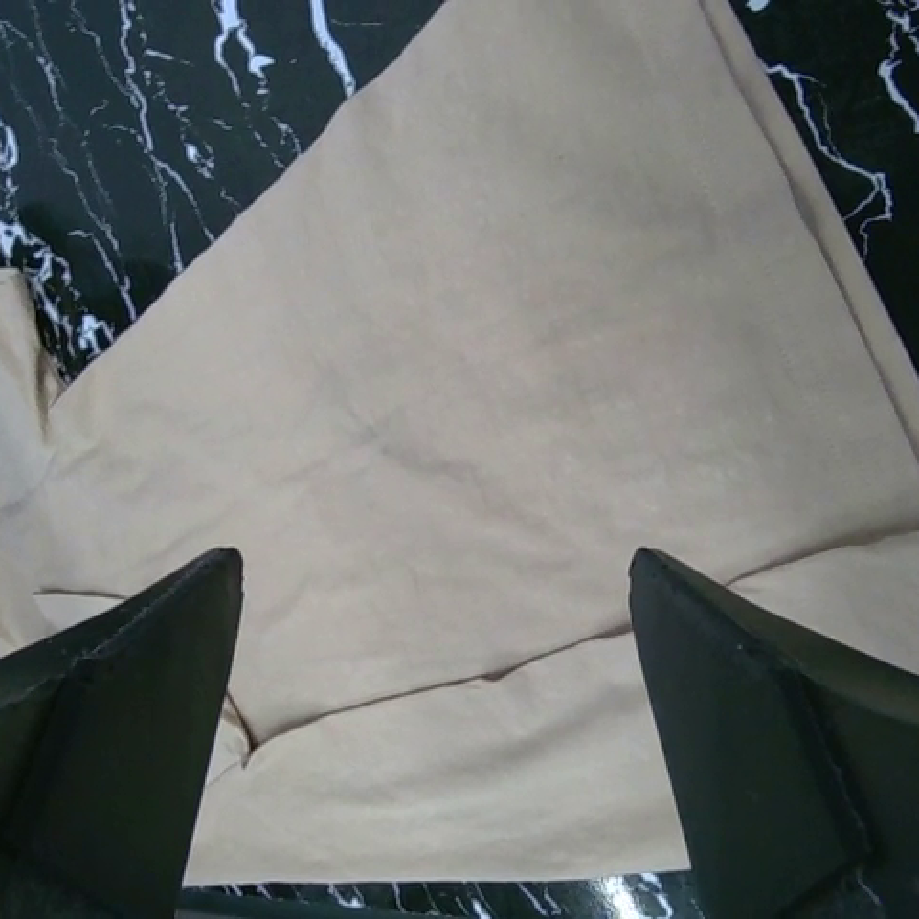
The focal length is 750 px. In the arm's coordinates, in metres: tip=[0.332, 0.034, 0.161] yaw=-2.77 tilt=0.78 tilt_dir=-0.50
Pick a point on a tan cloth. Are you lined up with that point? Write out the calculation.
Tan cloth: pixel (454, 383)
Where the gripper would land if lowered straight down: (658, 418)
Error right in the picture ≈ -0.084 m
Error up in the picture ≈ 0.004 m
Picture right, in the arm's axes = (cos(yaw), sin(yaw)) = (cos(-2.77), sin(-2.77)) = (-0.932, -0.363)
Picture up, in the arm's axes = (-sin(yaw), cos(yaw)) = (0.363, -0.932)
Move = error right × picture right + error up × picture up = -0.084 × (-0.932, -0.363) + 0.004 × (0.363, -0.932) = (0.080, 0.027) m
Target = tip + move = (0.332, 0.034) + (0.080, 0.027) = (0.412, 0.061) m
Length of the move = √(0.080² + 0.027²) = 0.084 m
Lined up (within 0.02 m)? 0.084 ≥ 0.02, so no
